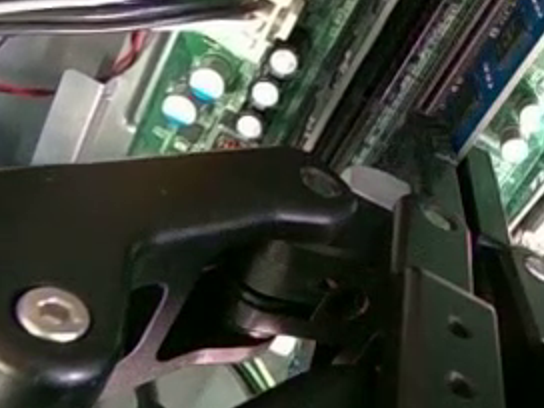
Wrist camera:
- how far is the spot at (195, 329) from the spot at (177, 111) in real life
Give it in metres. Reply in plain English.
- That's roughly 0.085 metres.
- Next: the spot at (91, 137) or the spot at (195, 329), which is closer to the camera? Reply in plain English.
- The spot at (195, 329), by the look of it.
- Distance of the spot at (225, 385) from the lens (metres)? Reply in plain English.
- 0.253 metres or so.
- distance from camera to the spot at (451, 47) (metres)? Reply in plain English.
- About 0.170 metres from the camera.
